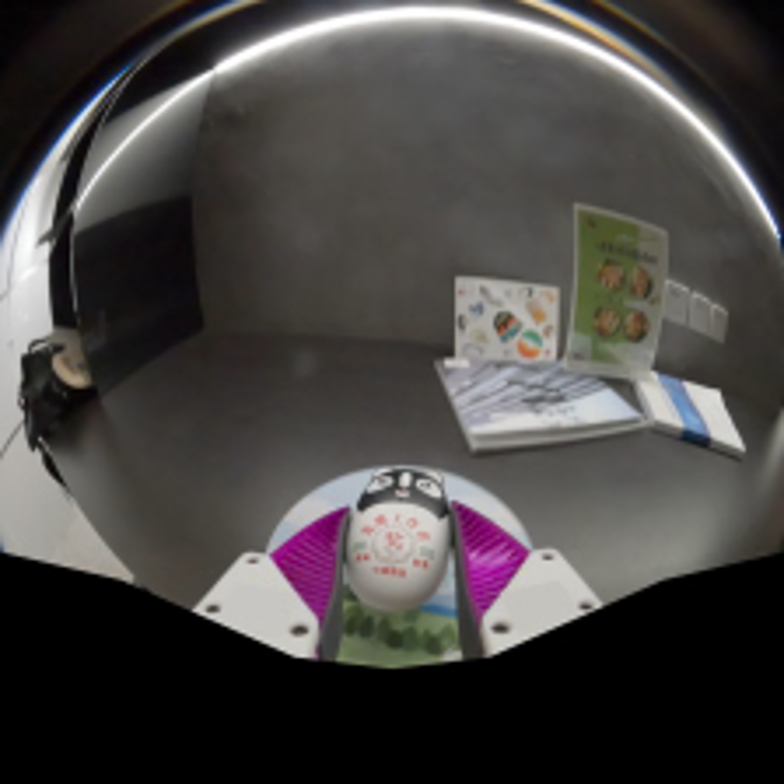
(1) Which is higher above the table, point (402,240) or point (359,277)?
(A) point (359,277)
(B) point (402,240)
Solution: B
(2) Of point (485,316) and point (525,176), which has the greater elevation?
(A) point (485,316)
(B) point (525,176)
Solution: B
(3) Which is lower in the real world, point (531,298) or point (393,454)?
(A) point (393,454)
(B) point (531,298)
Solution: A
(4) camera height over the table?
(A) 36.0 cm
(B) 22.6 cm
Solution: B
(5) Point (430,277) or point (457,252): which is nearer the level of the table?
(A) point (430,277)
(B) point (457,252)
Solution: A
